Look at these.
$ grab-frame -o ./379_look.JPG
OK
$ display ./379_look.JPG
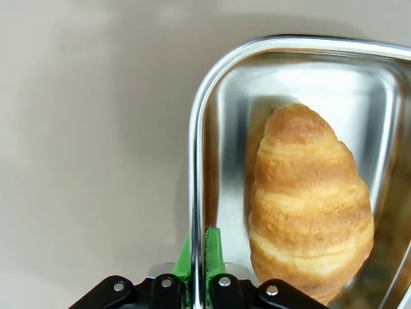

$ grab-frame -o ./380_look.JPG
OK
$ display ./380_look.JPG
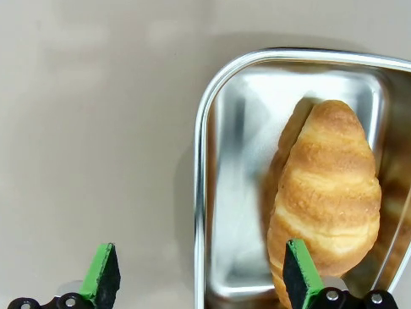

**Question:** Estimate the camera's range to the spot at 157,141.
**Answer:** About 6.6 inches

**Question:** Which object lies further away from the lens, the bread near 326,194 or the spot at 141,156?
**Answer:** The spot at 141,156

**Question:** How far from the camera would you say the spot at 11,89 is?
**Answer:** About 5.9 inches

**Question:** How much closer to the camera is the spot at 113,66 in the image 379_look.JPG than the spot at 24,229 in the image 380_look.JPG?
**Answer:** 1.0 inches

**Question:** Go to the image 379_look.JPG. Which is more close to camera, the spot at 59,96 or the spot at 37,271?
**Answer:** The spot at 59,96

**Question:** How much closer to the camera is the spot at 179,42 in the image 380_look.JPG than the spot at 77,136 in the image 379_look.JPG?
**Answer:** 1.2 inches

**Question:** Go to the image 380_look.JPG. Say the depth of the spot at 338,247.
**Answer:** About 5.7 inches

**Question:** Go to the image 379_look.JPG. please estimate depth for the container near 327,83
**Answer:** About 6.3 inches

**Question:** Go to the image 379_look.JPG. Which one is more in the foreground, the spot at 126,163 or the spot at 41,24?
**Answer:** The spot at 41,24

